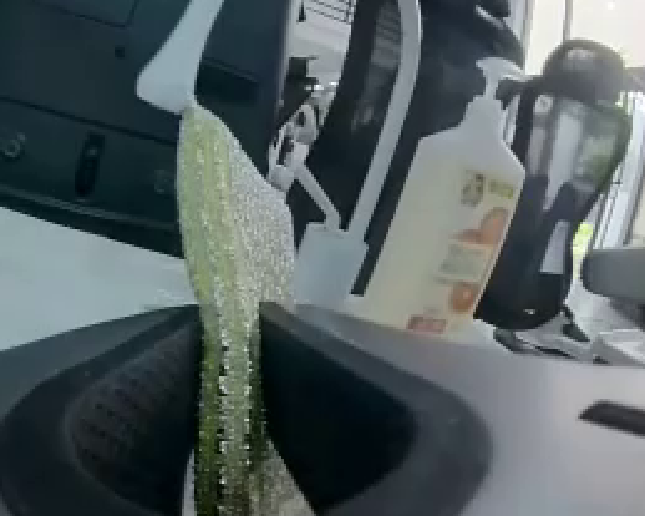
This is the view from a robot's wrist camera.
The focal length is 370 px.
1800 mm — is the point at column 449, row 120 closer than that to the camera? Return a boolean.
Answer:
True
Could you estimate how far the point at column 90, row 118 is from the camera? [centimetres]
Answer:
38 cm
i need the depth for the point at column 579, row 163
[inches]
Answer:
43 in
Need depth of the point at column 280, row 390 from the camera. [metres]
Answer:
0.10 m
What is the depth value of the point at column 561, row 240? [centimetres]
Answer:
117 cm
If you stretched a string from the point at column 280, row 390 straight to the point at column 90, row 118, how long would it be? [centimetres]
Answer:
44 cm
